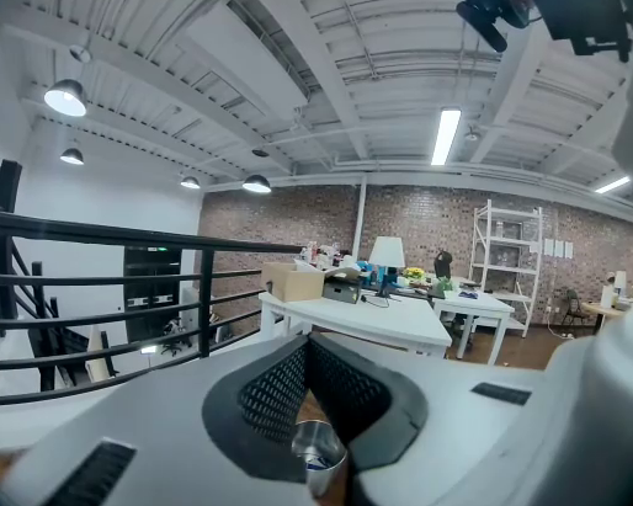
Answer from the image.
<question>From the viewpoint of this shot, is pixel (189, 121) under 20 ft away?</question>
<answer>Yes.</answer>
<question>Next: pixel (338, 201) or pixel (475, 314), which is closer to the camera?</question>
<answer>Pixel (475, 314).</answer>
<question>farther from camera: pixel (309, 296) or pixel (443, 172)?</question>
<answer>Pixel (443, 172).</answer>
<question>depth from camera for pixel (270, 128)</question>
<answer>9.3 ft.</answer>
<question>Pixel (475, 314) from pixel (270, 128), distance?</question>
<answer>12.2 ft.</answer>
<question>What is the depth value of pixel (221, 152)?</question>
<answer>12.5 ft.</answer>
<question>How far does pixel (309, 296) sit from pixel (443, 172)?</question>
<answer>11.9 ft.</answer>
